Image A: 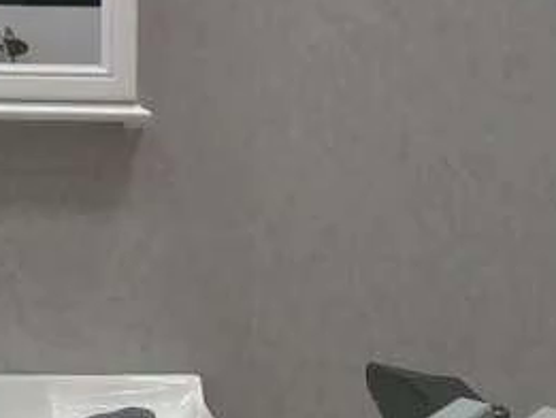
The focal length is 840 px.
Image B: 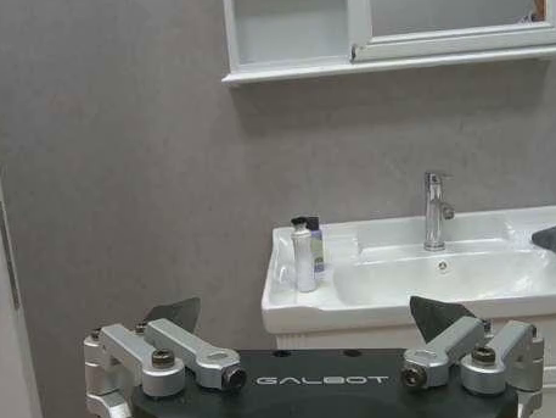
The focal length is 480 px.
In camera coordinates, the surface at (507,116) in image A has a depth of 1.3 m.
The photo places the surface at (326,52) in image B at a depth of 1.1 m.
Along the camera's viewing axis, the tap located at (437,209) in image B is 1.1 m out.
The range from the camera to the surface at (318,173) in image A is 1.3 m.
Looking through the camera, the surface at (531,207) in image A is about 1.3 m away.
